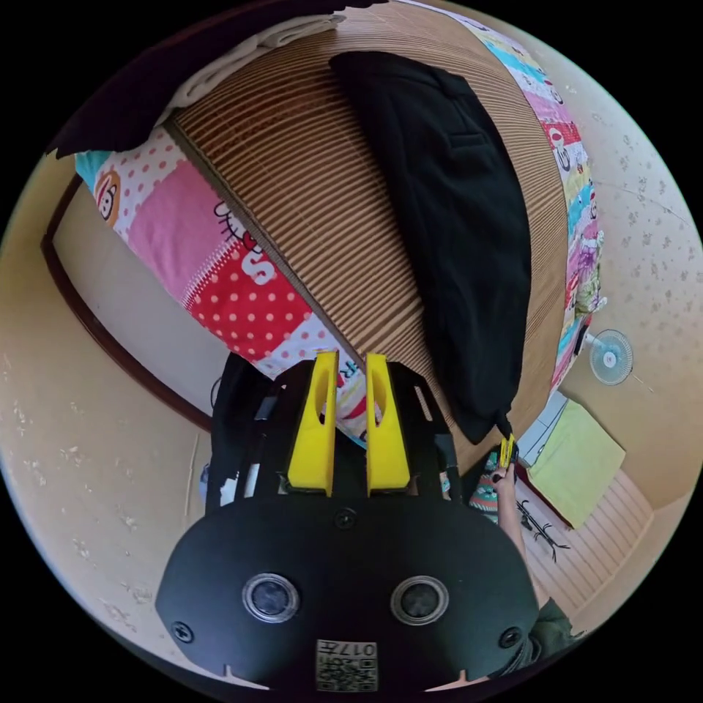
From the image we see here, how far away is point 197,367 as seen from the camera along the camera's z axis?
0.70m

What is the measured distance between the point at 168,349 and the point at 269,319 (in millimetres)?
782

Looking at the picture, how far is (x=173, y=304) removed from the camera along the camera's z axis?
572 millimetres

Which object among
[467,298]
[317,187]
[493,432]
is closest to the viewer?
[317,187]

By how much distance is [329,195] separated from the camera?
6.39 inches

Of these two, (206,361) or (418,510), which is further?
(206,361)

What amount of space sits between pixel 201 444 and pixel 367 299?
2.923ft

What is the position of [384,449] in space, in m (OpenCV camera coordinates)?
(0.012, 0.034, 0.072)

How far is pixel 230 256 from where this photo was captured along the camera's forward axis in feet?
0.51

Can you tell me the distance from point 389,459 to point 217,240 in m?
0.21

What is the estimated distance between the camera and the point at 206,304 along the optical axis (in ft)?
0.56

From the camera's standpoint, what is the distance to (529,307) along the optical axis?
0.39 m

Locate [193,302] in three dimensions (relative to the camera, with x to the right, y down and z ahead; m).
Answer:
(-0.159, -0.056, 0.166)

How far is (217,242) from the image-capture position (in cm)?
14.4

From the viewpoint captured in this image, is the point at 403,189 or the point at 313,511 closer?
the point at 313,511

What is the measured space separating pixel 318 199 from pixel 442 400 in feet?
1.26

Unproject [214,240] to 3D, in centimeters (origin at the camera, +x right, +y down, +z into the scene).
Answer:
(-12.4, -10.5, 14.2)

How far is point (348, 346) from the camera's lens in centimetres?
24.0

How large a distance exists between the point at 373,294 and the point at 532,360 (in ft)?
2.15

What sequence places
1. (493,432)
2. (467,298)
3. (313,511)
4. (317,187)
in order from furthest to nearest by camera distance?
(493,432) → (467,298) → (317,187) → (313,511)

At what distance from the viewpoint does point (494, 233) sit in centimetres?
21.9

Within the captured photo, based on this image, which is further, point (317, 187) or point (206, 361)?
point (206, 361)

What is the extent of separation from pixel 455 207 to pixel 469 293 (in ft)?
0.36
